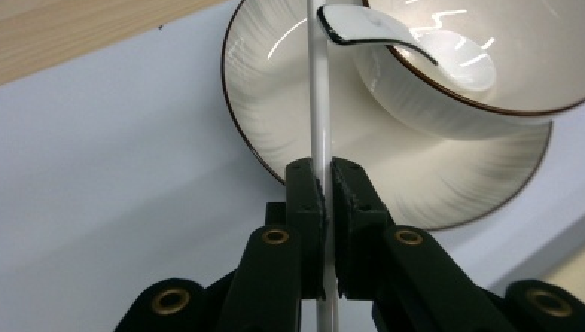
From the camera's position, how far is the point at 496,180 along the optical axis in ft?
0.55

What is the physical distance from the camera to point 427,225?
151mm

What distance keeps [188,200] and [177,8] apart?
0.16 meters

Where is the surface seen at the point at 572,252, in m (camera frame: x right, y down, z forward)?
(0.157, 0.049, 0.180)

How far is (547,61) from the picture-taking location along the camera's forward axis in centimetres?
15.8

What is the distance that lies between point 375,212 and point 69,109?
0.636ft

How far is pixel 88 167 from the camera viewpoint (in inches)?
6.99

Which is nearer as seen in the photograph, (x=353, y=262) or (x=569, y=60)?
(x=353, y=262)

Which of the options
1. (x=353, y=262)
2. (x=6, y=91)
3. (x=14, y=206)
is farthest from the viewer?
(x=6, y=91)

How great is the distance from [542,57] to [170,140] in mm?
201

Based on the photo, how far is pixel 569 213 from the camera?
0.620 ft

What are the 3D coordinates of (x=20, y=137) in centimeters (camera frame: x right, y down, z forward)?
(-15.3, -1.6, 18.1)

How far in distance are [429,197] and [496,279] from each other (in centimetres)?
5.8

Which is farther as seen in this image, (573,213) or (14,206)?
(573,213)

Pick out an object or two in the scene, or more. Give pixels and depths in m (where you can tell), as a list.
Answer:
- white spoon (371,29): 0.110 m
- thin white chopstick (319,99)
- white bowl (497,54): 0.179 m
- white plate (274,99): 0.188 m

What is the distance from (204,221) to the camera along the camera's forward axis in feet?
0.56

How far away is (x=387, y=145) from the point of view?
0.18 metres

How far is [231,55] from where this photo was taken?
0.17 meters
